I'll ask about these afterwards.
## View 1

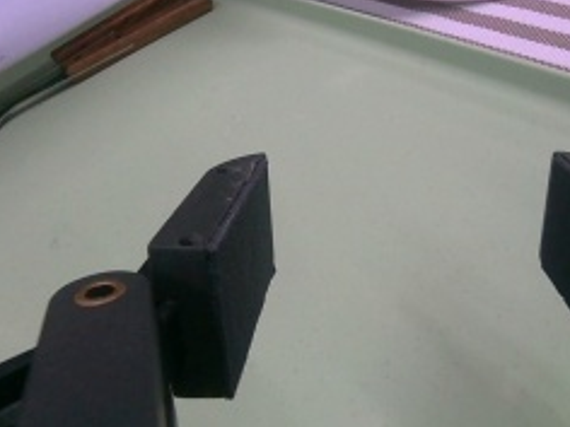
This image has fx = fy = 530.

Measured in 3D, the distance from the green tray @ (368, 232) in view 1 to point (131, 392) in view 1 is 0.132 m.
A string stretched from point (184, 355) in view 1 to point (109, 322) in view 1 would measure 0.015 m.
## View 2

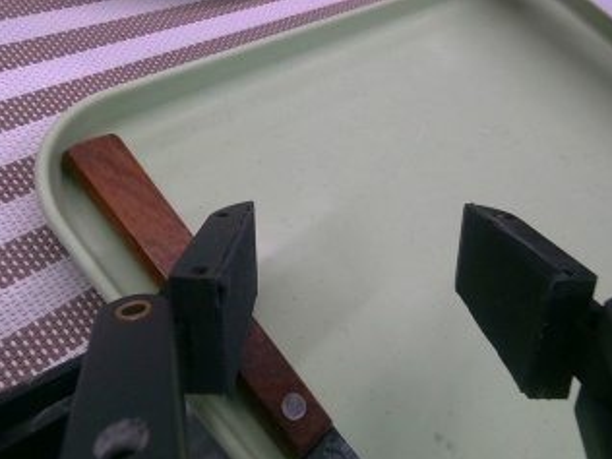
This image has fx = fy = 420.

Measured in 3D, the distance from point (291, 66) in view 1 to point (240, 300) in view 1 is 0.206 m.
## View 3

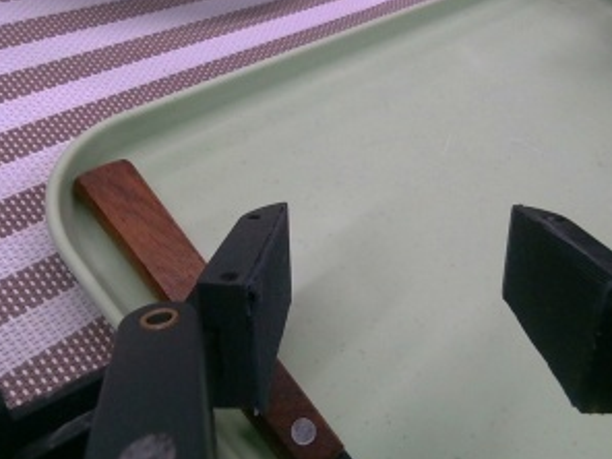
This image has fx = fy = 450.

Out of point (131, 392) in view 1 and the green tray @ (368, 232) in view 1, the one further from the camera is the green tray @ (368, 232) in view 1.
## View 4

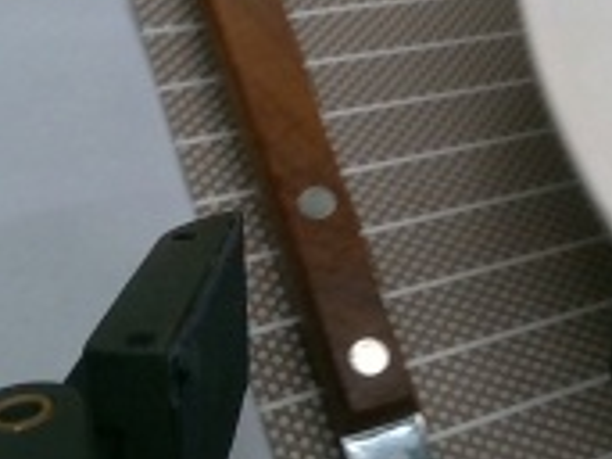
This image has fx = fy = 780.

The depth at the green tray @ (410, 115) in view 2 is 0.187 m.
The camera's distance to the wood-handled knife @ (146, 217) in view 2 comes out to 0.111 m.
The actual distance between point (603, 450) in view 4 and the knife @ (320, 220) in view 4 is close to 0.062 m.
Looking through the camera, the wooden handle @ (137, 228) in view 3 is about 0.123 m away.
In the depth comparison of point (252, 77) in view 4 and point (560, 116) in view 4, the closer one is point (560, 116) in view 4.
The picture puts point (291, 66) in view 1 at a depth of 0.273 m.
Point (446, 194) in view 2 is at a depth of 0.169 m.
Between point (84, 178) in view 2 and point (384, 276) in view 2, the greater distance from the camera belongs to point (384, 276) in view 2.
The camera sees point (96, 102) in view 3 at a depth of 0.161 m.
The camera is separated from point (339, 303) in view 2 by 0.129 m.
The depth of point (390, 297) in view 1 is 0.163 m.
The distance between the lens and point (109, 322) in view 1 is 0.072 m.
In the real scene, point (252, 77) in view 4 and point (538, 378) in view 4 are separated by 0.074 m, point to point.
